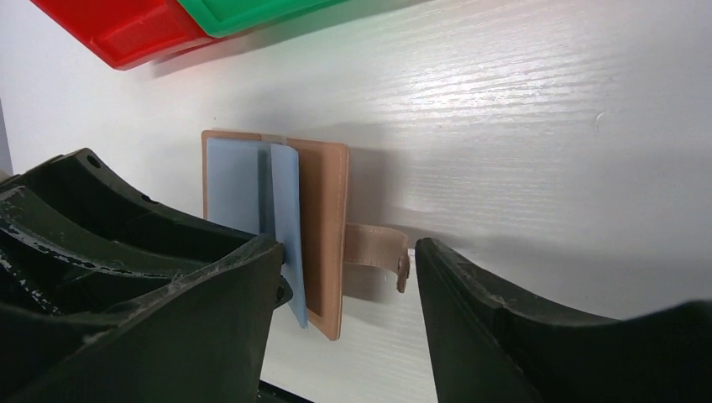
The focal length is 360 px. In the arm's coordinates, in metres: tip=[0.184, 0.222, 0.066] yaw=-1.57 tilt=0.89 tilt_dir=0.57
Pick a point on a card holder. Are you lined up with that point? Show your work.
Card holder: at (339, 243)
Spot straight below the gripper: (386, 228)
Gap right in the image ≈ -0.020 m
Gap up in the image ≈ -0.008 m
Image right, in the arm's axes = (cos(yaw), sin(yaw)) = (cos(-1.57), sin(-1.57)) = (0.001, -1.000)
Image up, in the arm's axes = (-sin(yaw), cos(yaw)) = (1.000, 0.001)
Move = gap right × image right + gap up × image up = -0.020 × (0.001, -1.000) + (-0.008) × (1.000, 0.001) = (-0.008, 0.020) m
New position = tip + move = (0.184, 0.222) + (-0.008, 0.020) = (0.176, 0.242) m
Distance to move = √((-0.008)² + 0.020²) = 0.022 m
Lined up (within 0.02 m)? 0.022 ≥ 0.02, so no
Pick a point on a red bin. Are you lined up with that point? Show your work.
Red bin: at (132, 31)
Spot straight below the gripper: (386, 228)
Gap right in the image ≈ -0.186 m
Gap up in the image ≈ 0.114 m
Image right, in the arm's axes = (cos(yaw), sin(yaw)) = (cos(-1.57), sin(-1.57)) = (0.001, -1.000)
Image up, in the arm's axes = (-sin(yaw), cos(yaw)) = (1.000, 0.001)
Move = gap right × image right + gap up × image up = -0.186 × (0.001, -1.000) + 0.114 × (1.000, 0.001) = (0.114, 0.186) m
New position = tip + move = (0.184, 0.222) + (0.114, 0.186) = (0.298, 0.408) m
Distance to move = √(0.114² + 0.186²) = 0.218 m
Lined up (within 0.02 m)? 0.218 ≥ 0.02, so no
